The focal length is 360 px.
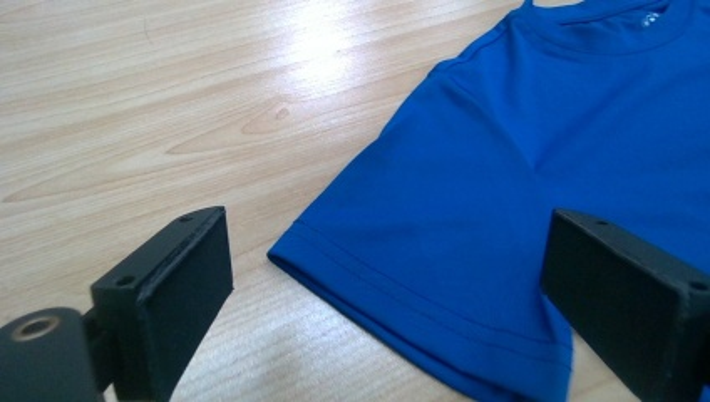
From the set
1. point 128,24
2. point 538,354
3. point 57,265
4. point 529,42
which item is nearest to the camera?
point 538,354

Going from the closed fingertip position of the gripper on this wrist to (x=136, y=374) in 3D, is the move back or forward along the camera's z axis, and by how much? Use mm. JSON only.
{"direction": "back", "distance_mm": 51}

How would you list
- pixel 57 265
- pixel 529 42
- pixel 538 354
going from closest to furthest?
pixel 538 354, pixel 57 265, pixel 529 42

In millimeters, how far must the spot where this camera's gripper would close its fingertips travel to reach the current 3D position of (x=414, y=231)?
48

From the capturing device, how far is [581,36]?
0.740 ft

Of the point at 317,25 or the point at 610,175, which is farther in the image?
the point at 317,25

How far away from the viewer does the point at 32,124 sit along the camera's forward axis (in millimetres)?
198

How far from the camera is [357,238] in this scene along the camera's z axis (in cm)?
15.7

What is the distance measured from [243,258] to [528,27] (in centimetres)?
21.8

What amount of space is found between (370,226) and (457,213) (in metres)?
0.040

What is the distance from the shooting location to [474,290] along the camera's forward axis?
0.474 ft

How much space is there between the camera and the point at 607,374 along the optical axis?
0.424 ft

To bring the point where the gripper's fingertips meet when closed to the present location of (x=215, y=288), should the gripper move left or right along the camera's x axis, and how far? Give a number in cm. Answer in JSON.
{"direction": "left", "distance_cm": 4.3}

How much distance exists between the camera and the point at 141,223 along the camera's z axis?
0.164 metres

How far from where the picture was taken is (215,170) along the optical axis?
0.180m

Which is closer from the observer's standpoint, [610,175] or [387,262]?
[387,262]

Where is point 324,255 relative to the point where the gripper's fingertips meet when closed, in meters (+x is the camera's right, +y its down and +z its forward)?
(-0.022, 0.015, 0.038)

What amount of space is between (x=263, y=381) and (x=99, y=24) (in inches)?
10.39

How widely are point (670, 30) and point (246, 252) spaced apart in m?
0.291

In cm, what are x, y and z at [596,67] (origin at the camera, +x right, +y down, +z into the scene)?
(14.4, -8.0, 21.5)

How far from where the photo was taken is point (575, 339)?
0.444 ft

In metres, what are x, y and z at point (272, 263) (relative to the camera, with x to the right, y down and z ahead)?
(-0.035, 0.026, 0.153)

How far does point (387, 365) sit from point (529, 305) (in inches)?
2.37

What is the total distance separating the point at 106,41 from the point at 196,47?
6.3 centimetres

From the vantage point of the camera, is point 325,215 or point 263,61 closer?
point 325,215

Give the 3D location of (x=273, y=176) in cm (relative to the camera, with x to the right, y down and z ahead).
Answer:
(-4.0, -1.2, 17.7)

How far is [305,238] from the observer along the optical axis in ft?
0.508
